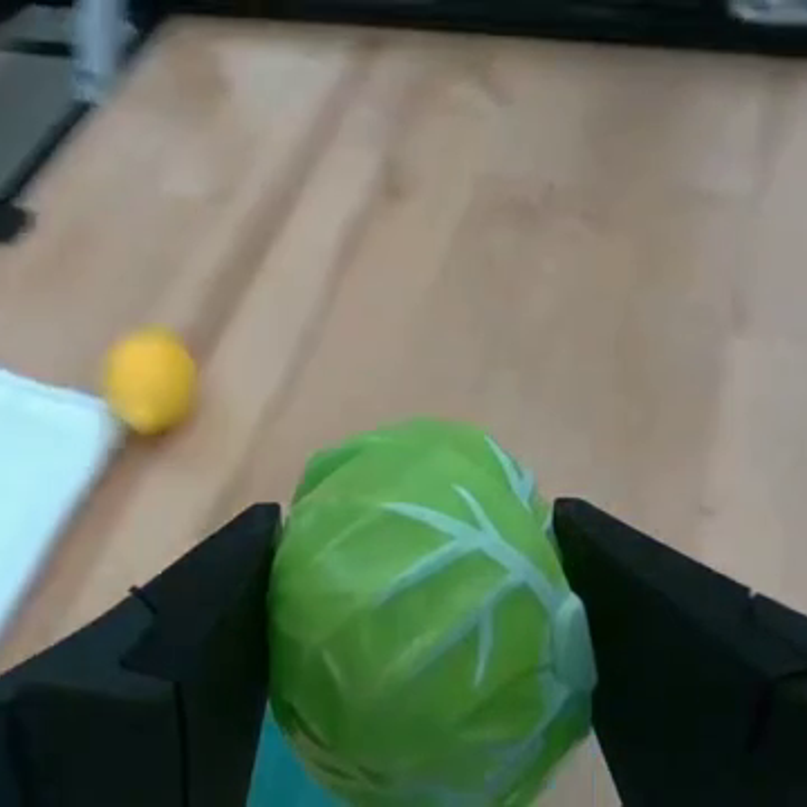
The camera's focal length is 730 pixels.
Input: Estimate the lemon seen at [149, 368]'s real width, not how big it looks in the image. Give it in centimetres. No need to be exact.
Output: 4 centimetres
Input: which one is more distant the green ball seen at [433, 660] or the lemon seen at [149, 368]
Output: The lemon
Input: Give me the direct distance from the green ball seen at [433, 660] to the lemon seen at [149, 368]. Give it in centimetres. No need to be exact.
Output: 27 centimetres
